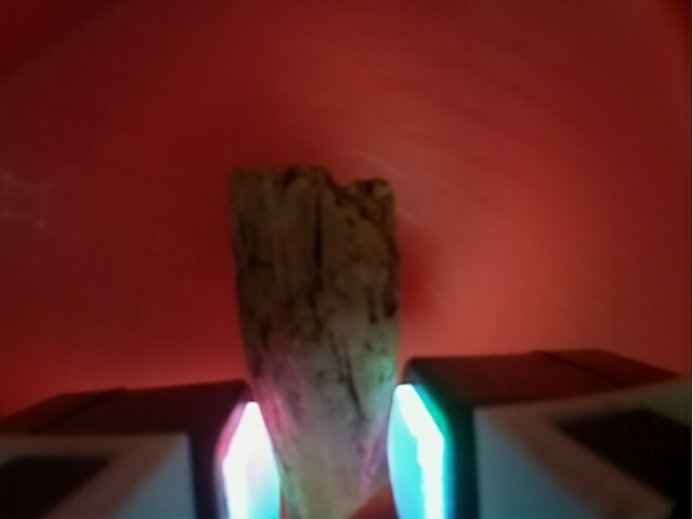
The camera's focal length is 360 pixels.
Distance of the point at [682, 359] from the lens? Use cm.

11.6 cm.

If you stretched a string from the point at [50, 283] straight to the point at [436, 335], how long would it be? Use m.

~0.096 m

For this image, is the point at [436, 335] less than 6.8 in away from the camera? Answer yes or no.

Yes.

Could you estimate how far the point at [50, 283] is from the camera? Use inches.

About 3.1 in from the camera.

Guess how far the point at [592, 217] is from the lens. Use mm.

91 mm from the camera.

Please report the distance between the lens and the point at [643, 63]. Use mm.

77 mm.

